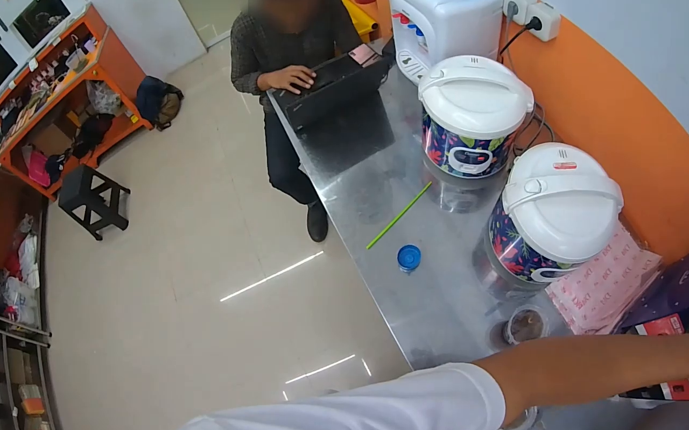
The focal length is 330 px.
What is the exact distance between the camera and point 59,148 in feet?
7.116

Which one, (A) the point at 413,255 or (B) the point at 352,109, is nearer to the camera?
(A) the point at 413,255

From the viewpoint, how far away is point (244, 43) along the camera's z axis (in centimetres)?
102.9

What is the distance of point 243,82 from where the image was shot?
3.826 ft

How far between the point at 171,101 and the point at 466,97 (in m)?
2.269

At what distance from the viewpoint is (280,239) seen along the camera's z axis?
1737 millimetres

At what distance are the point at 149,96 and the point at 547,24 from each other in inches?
97.91

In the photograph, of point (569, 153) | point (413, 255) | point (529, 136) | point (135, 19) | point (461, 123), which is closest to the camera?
point (569, 153)

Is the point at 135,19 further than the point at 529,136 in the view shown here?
Yes

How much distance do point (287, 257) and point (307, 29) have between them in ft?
3.789

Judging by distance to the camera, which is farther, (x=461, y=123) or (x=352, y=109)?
(x=352, y=109)

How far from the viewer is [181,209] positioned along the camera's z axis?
1.862 metres

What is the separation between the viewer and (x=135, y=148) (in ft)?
7.497

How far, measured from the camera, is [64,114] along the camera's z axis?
2.065 metres

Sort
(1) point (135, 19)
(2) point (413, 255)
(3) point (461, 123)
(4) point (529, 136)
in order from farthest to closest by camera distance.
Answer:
(1) point (135, 19) > (4) point (529, 136) > (2) point (413, 255) > (3) point (461, 123)

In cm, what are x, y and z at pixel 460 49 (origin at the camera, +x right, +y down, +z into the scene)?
(31.1, -43.1, 75.5)

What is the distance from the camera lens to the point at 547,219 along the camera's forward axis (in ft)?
1.680

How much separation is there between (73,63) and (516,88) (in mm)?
2603

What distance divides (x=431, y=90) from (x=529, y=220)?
35.3cm

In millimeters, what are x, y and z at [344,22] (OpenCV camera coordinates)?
(3, -748, 1129)

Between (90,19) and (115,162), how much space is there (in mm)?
1213

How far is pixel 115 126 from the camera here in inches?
84.97

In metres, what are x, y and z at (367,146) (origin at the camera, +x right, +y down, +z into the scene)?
(0.066, -0.197, 0.930)
